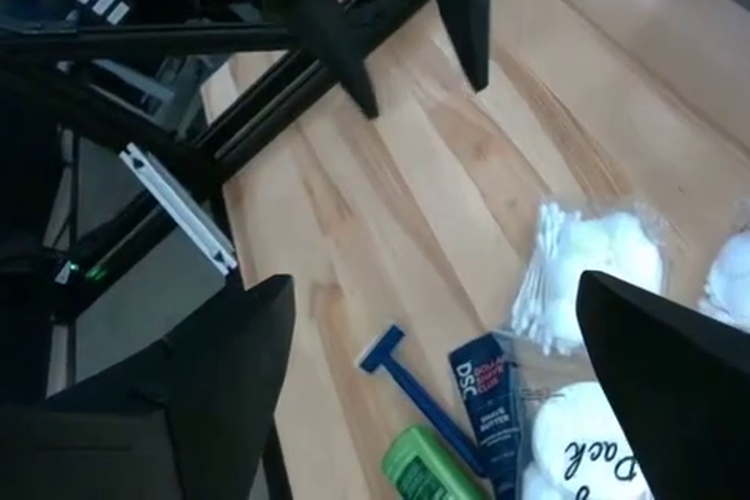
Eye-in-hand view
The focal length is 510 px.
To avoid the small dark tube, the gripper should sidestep left.
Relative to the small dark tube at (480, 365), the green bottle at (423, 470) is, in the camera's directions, 0.037 m to the left, 0.054 m down and 0.027 m back.
